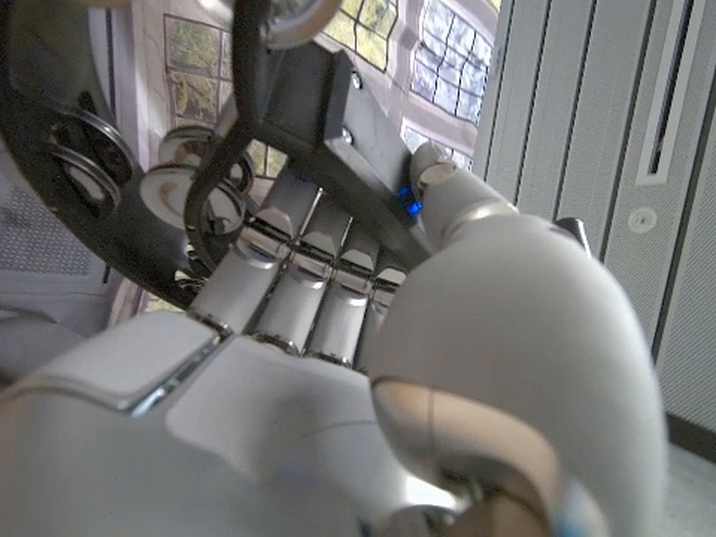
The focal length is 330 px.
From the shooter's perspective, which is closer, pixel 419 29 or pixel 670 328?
pixel 419 29

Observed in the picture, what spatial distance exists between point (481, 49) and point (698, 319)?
3.014 ft

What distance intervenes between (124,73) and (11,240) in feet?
0.838

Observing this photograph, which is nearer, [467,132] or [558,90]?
[467,132]

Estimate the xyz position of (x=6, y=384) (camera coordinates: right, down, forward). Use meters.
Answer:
(-0.492, 0.150, 0.453)

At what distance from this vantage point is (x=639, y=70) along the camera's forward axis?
3.571 feet

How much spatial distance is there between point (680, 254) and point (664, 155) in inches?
11.07

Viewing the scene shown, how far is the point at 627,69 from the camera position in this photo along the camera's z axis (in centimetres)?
111.4

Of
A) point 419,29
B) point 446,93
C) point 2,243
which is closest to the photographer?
point 2,243

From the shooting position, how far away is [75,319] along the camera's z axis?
0.471 m

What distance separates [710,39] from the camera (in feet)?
3.142

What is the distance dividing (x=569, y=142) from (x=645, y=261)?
0.487 m

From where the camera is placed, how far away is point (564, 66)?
4.261 ft

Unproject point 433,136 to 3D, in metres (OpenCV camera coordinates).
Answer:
(0.152, -0.246, 0.679)

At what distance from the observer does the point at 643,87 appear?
1.077m

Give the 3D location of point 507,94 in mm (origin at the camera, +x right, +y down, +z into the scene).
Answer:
(672, -719, 1516)

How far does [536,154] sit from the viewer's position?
1384 mm

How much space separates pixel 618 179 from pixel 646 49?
1.215ft

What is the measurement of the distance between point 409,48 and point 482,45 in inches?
7.77

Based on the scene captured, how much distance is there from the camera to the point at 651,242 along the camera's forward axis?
1.032m

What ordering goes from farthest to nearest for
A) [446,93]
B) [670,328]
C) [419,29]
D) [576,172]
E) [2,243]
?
[576,172] > [670,328] > [446,93] > [419,29] > [2,243]

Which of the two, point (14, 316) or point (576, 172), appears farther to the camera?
point (576, 172)

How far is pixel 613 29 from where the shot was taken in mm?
1155
